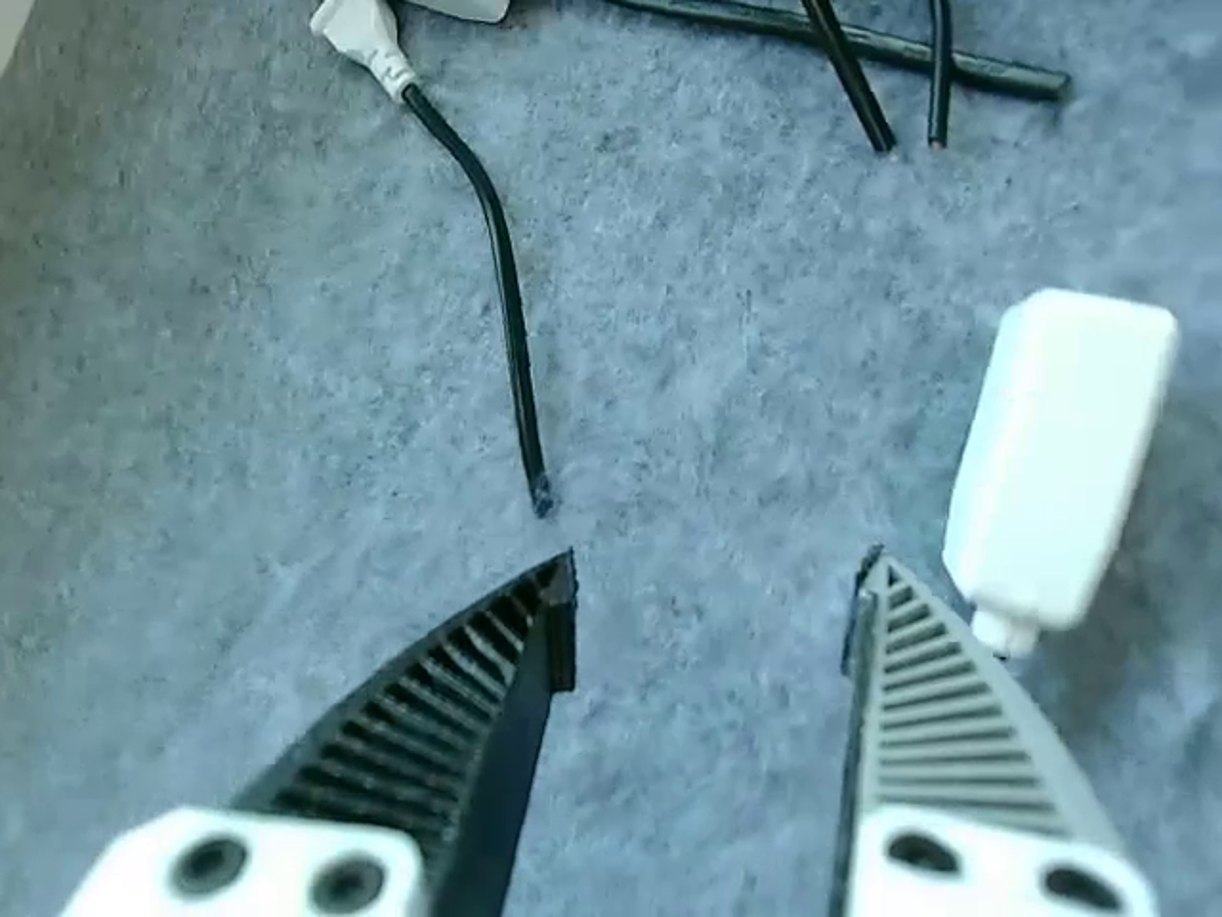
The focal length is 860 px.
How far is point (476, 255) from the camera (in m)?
0.207
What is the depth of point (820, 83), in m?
0.169
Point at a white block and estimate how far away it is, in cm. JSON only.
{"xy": [1056, 455], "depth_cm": 13.2}
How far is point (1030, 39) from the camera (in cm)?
15.2
